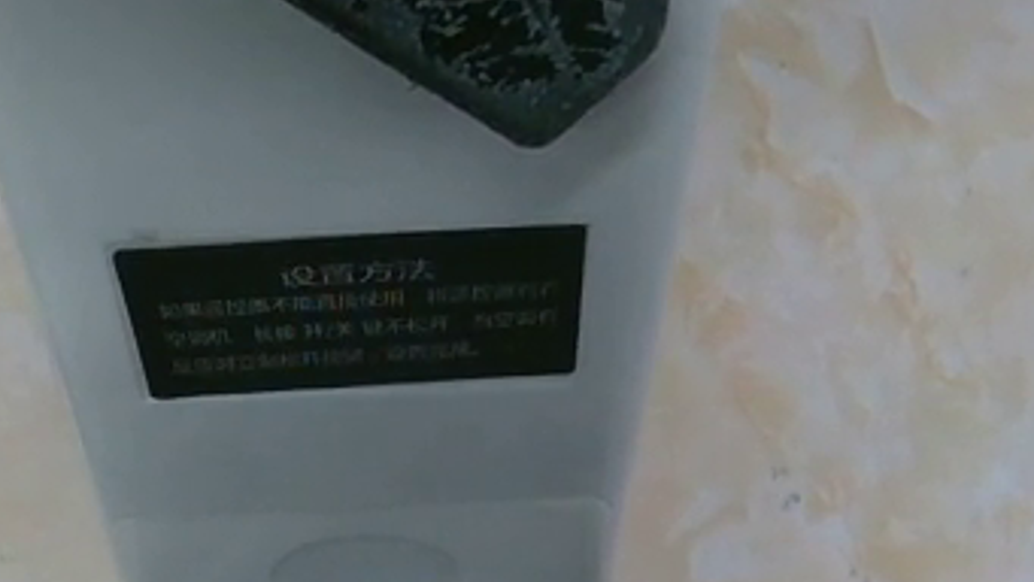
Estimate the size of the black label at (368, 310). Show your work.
True size ~ 3.6 cm
Opposite edges: (135, 325), (580, 297)
Size in the image = sqrt((580 - 135)**2 + (325 - 297)**2) = 446 px
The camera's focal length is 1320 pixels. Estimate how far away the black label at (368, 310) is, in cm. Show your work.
Distance from the camera = focal length * true size / size in the image = 1320 * 3.6 / 446 = 10.7 cm
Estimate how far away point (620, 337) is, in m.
0.109
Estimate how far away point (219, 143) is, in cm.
9.1
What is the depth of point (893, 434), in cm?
28.5
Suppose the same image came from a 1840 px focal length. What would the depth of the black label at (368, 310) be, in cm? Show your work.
Distance from the camera = focal length * true size / size in the image = 1840 * 3.6 / 446 = 14.9 cm
